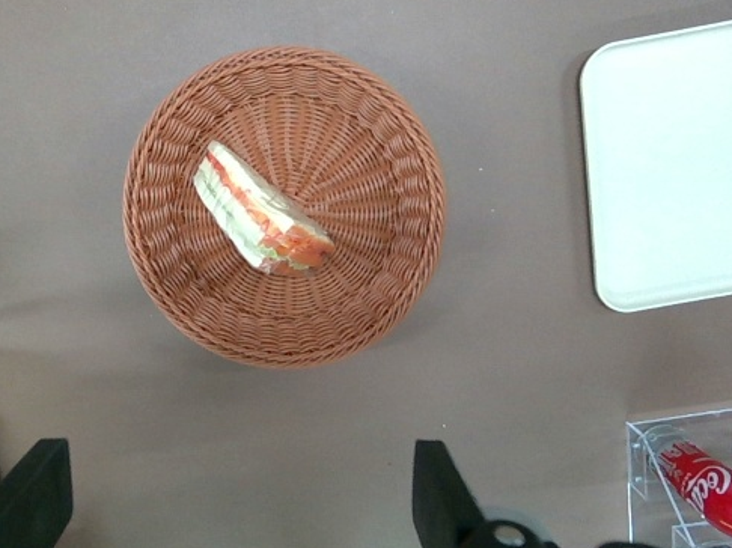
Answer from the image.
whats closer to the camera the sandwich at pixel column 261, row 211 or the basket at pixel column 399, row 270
sandwich
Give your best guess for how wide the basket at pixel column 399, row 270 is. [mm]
292
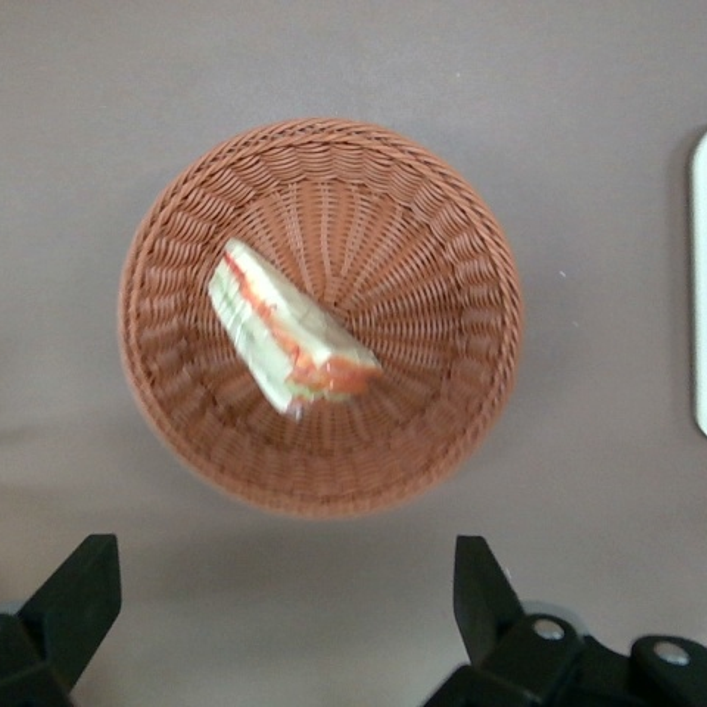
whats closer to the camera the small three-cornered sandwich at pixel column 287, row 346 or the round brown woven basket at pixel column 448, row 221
small three-cornered sandwich
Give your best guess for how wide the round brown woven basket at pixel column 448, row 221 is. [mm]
289
